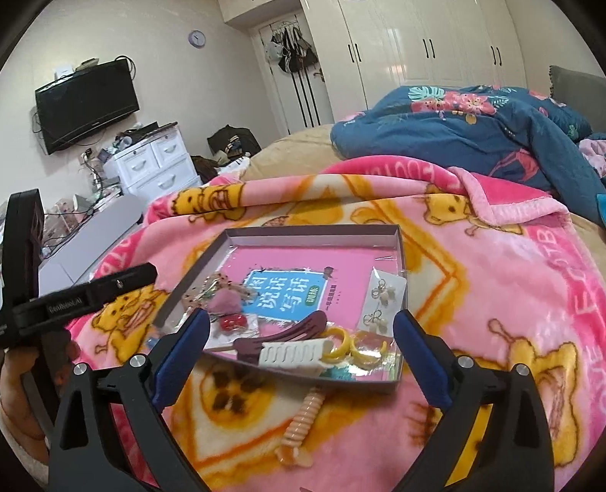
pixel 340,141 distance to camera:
28.8 inches
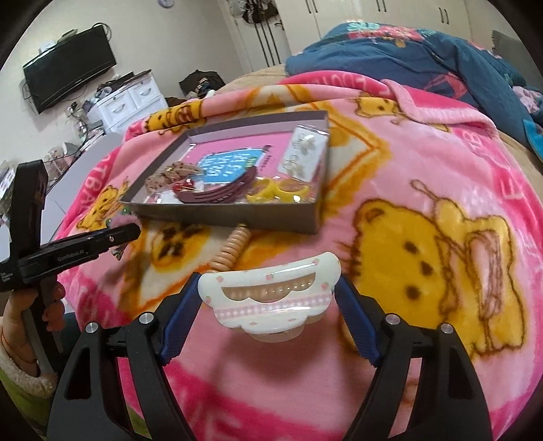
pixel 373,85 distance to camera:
14.0 inches
